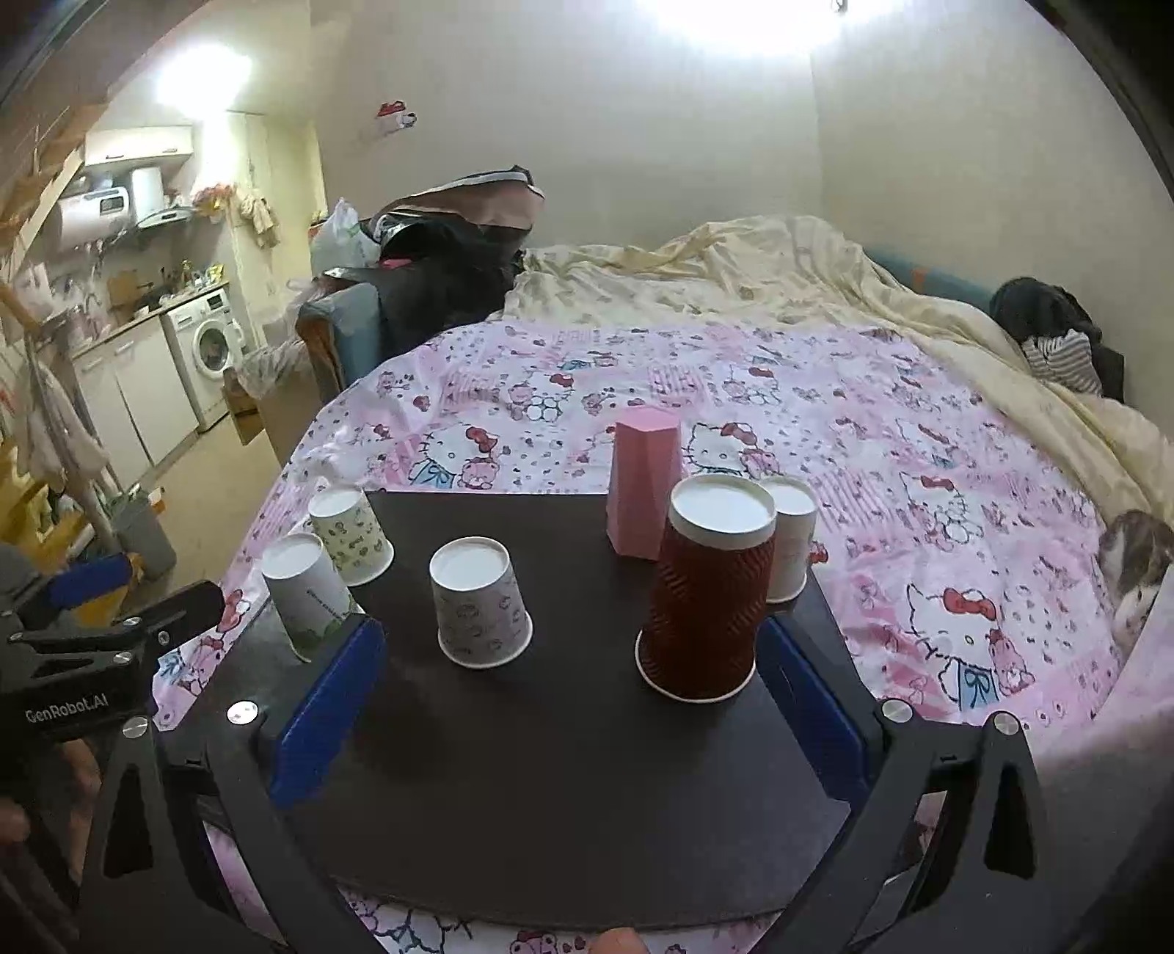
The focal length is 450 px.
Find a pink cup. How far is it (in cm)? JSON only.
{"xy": [646, 461], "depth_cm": 33.9}
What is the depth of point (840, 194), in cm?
126.1
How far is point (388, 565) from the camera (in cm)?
38.5
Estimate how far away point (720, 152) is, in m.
1.360
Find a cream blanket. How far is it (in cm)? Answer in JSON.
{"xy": [772, 269], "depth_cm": 128.7}
